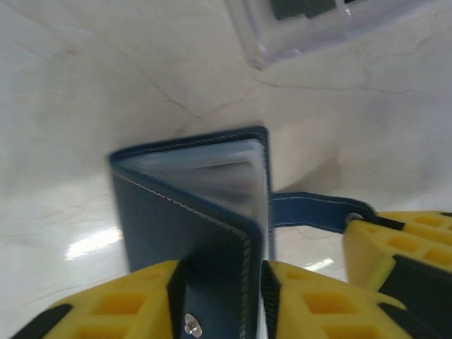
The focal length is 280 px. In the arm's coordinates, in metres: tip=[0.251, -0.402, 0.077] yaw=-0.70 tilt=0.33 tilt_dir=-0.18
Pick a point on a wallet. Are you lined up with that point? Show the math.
Wallet: pixel (196, 203)
Spot straight below the gripper: (224, 275)
Error right in the image ≈ -0.006 m
Error up in the image ≈ 0.023 m
Image right, in the arm's axes = (cos(yaw), sin(yaw)) = (cos(-0.70), sin(-0.70)) = (0.765, -0.644)
Image up, in the arm's axes = (-sin(yaw), cos(yaw)) = (0.644, 0.765)
Move = error right × image right + error up × image up = -0.006 × (0.765, -0.644) + 0.023 × (0.644, 0.765) = (0.010, 0.021) m
New position = tip + move = (0.251, -0.402) + (0.010, 0.021) = (0.261, -0.381) m
Length of the move = √(0.010² + 0.021²) = 0.023 m
Lined up (within 0.02 m)? 0.023 ≥ 0.02, so no
